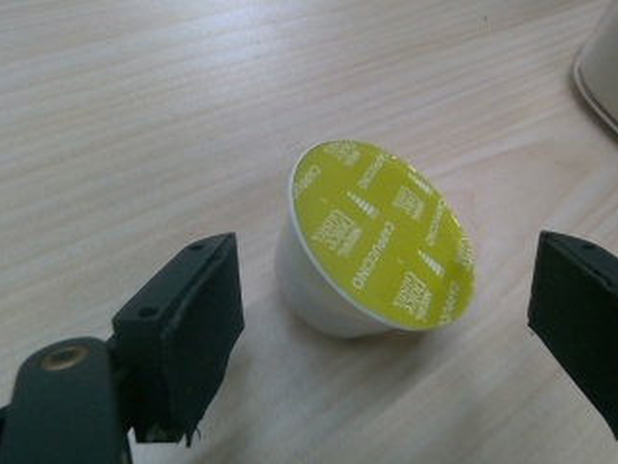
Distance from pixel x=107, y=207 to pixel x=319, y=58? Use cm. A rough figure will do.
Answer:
10 cm
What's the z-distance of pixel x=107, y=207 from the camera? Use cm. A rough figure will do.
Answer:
14 cm
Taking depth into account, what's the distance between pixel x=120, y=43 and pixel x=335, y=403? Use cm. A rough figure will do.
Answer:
15 cm
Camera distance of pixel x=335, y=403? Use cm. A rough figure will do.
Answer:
11 cm
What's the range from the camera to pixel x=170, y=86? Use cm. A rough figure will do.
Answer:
16 cm
